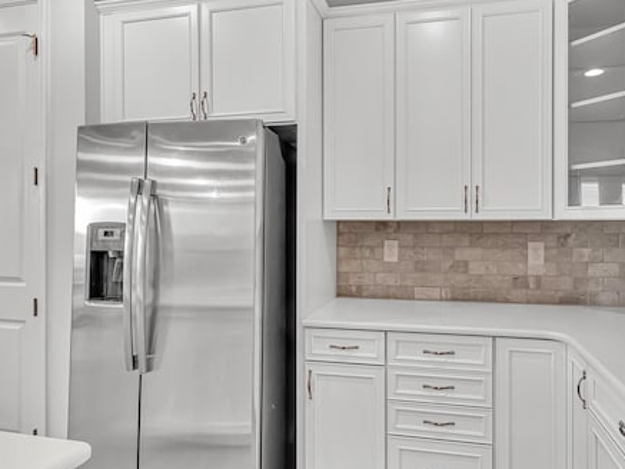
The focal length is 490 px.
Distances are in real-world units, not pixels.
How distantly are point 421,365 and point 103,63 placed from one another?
7.00 feet

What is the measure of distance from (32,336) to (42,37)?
1.51m

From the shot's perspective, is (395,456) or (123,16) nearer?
(395,456)

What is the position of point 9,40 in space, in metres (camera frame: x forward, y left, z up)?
(2.69, 1.56, 1.00)

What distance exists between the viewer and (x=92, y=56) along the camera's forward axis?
2.58m

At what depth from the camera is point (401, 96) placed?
2415mm

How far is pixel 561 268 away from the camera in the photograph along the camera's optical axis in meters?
2.49

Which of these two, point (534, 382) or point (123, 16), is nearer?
point (534, 382)

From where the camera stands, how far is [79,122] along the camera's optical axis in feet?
8.33

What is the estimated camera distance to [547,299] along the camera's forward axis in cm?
251

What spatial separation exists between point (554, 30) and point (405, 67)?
2.33 feet

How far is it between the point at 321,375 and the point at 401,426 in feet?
1.37

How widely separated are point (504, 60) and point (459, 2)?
36cm

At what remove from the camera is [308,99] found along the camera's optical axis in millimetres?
2294

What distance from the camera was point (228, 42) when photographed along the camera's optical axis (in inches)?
93.2

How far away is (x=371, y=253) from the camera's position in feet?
9.25

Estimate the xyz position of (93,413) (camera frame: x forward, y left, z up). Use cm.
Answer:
(229, 97, -80)

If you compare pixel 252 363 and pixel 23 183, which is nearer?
pixel 252 363

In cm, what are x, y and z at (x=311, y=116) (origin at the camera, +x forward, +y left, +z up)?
(233, 0, 56)

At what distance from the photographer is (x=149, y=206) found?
6.95ft

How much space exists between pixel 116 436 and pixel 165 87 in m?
1.63
